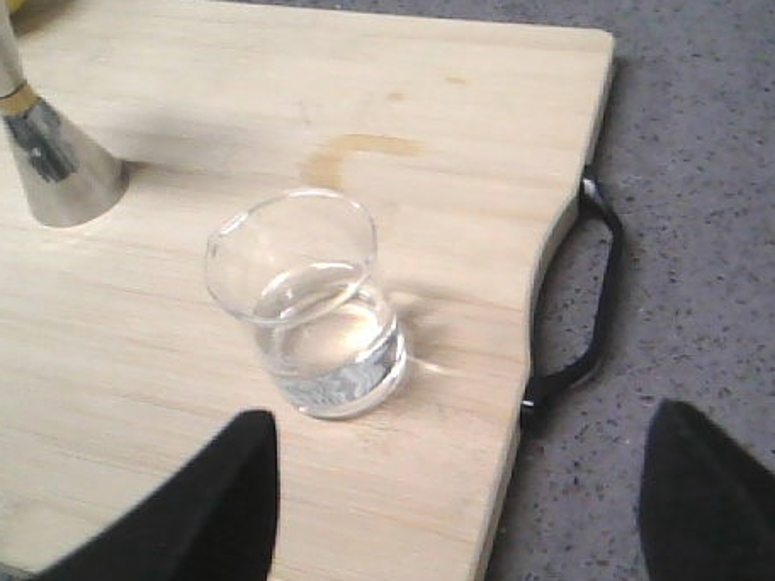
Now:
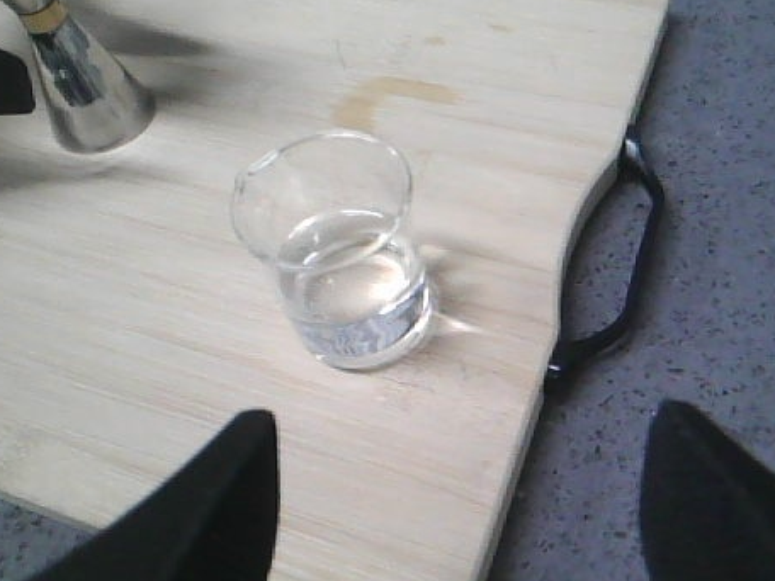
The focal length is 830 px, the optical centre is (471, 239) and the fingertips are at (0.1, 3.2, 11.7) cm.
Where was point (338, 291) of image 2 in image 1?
[314, 342]
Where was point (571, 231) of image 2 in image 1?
[537, 270]
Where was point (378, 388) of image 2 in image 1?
[358, 434]
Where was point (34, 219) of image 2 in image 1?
[16, 294]
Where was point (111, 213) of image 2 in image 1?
[90, 282]
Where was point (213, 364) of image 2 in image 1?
[196, 422]
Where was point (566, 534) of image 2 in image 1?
[550, 566]
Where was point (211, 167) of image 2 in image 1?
[185, 231]
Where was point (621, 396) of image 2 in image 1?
[595, 427]
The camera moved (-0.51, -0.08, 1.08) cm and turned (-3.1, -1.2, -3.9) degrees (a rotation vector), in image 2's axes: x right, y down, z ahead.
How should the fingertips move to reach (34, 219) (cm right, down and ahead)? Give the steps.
Match in image 1: (16, 294)
Lens distortion: small
Corrected for the turn = (16, 294) rotated by (3.1, 1.2, 3.9) degrees = (38, 219)
Parallax in x = 38 − 34 = 4 px, too small to triangulate
Depth ≈ 31.2 cm
Right of the camera ≈ -16.2 cm
Down from the camera ≈ -0.7 cm
From the fingertips = (right, down, depth) − fingertips = (-16.2, -0.7, 31.2) − (0.1, 3.2, 11.7) = (-16.3, -3.9, 19.5) cm
Is that point where the fingertips would close? no
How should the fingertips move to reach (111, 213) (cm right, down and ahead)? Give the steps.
Match in image 1: (90, 282)
Lens distortion: small
Corrected for the turn = (90, 282) rotated by (3.1, 1.2, 3.9) degrees = (111, 212)
Parallax in y = 212 − 213 = -1 px, too small to triangulate
Depth ≈ 31.1 cm
Right of the camera = (x − centre x) × depth ÷ focal length = (111 − 471) × 31.1 ÷ 830 = -13.5 cm
Down from the camera = (y − centre y) × depth ÷ focal length = (213 − 239) × 31.1 ÷ 830 = -1.0 cm
From the fingertips = (right, down, depth) − fingertips = (-13.5, -1.0, 31.1) − (0.1, 3.2, 11.7) = (-13.6, -4.2, 19.4) cm
Is that point where the fingertips would close? no
